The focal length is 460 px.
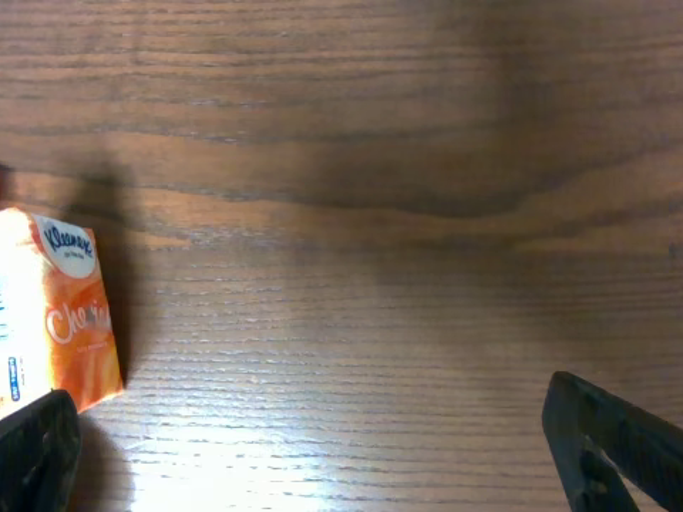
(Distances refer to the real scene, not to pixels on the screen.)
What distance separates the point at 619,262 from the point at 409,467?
4.76 inches

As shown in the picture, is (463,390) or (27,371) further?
(463,390)

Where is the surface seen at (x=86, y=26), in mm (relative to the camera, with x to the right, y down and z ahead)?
(-119, -108, 204)

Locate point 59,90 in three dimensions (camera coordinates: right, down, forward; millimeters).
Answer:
(-131, -77, 201)

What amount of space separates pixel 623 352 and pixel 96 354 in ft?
0.69

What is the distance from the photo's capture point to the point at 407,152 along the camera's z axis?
20.2cm

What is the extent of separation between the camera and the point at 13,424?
6.9cm

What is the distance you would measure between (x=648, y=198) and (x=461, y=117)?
8.4 centimetres

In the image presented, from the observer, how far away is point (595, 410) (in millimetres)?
81

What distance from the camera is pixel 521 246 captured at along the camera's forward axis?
20.0 centimetres

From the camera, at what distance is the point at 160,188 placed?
7.82 inches

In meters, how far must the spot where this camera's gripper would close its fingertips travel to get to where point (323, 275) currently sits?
0.11

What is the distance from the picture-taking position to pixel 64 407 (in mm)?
82

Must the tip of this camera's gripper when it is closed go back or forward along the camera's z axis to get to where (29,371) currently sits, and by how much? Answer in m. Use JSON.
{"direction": "forward", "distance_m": 0.046}

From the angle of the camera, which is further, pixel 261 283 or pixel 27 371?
pixel 261 283

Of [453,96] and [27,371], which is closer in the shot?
[27,371]

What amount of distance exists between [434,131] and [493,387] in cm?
11.0

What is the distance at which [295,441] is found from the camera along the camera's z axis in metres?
0.19

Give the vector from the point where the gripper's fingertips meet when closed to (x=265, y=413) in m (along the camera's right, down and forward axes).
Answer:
(-0.023, 0.032, 0.097)

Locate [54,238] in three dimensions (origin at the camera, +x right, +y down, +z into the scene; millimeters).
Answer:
(-105, -7, 160)

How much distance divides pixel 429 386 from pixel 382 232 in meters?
0.07

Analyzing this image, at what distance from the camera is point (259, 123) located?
0.662 ft

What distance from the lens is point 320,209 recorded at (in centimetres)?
19.9

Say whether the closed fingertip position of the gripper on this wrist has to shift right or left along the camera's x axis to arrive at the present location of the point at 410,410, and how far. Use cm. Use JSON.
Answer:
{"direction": "right", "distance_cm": 3.7}

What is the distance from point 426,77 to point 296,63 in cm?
5.7
